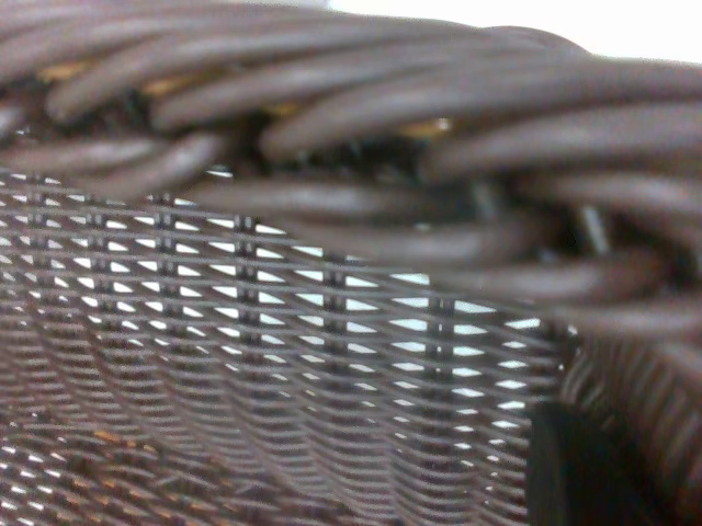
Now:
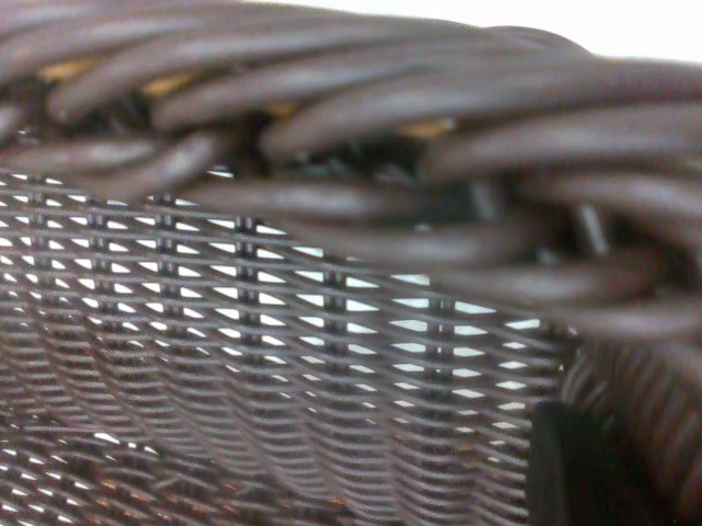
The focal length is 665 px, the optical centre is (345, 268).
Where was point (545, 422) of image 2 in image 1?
on the gripper
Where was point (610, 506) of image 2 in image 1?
on the gripper
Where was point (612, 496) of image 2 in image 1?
on the gripper
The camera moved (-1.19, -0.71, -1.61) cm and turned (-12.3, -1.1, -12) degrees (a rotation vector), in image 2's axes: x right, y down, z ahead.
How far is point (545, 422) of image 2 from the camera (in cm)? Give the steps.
Match in image 1: it moves with the camera, so can't triangulate
Depth by eye ≈ 11.6 cm
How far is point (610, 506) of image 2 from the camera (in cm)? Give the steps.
Match in image 1: it moves with the camera, so can't triangulate
Depth by eye ≈ 9.0 cm
